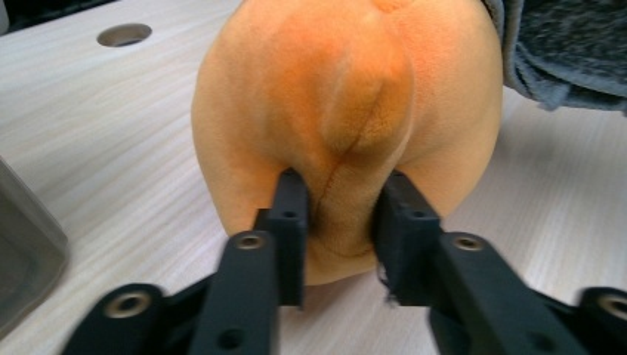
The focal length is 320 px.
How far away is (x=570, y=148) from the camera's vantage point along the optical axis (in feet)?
0.70

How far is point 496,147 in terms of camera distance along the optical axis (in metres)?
0.21

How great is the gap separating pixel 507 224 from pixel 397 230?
128 mm

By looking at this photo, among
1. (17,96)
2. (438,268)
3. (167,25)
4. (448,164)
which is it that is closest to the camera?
(438,268)

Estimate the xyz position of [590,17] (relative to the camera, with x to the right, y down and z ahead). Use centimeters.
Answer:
(11.2, -6.5, 12.9)

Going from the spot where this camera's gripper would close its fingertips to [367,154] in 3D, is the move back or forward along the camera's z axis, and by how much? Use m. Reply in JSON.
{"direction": "back", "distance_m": 0.033}

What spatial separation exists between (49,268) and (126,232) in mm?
33

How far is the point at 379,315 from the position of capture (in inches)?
5.52

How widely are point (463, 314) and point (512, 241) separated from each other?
0.13m

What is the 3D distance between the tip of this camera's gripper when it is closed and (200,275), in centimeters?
8.3

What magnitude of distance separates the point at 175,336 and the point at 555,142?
0.825ft

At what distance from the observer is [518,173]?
7.75 inches

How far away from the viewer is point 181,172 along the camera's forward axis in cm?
19.2

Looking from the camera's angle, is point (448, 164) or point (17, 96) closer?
point (448, 164)

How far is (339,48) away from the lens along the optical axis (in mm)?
75

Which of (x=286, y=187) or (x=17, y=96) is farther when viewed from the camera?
(x=17, y=96)

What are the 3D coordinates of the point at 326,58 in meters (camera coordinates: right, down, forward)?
(0.003, -0.029, 0.077)

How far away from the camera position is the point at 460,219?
0.572 ft

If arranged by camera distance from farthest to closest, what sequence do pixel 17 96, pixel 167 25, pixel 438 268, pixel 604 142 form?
1. pixel 167 25
2. pixel 17 96
3. pixel 604 142
4. pixel 438 268

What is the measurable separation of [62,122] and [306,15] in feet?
0.73

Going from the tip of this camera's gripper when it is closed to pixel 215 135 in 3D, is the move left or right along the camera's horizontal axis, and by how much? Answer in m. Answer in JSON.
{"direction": "left", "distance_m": 0.042}

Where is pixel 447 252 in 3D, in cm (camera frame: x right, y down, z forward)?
(2.8, 1.6, 6.8)

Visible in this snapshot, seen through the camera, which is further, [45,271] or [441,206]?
[45,271]

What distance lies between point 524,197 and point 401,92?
153mm

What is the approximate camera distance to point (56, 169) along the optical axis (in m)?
0.19

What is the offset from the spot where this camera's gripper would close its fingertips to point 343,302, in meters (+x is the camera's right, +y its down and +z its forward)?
(0.004, 0.049, 0.030)

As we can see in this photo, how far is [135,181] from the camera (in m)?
0.19
